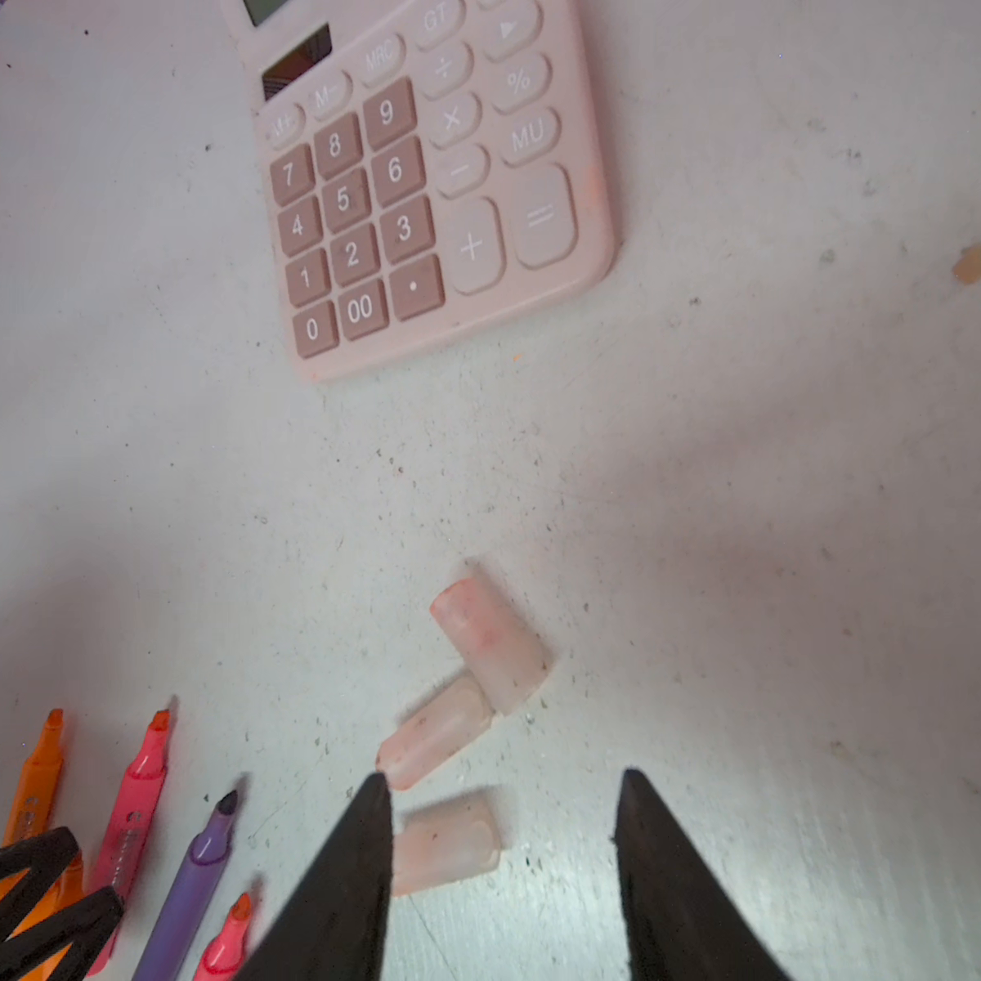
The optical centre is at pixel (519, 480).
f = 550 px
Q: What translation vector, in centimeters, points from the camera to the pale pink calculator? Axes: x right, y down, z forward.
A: (-2.0, -10.3, 16.4)
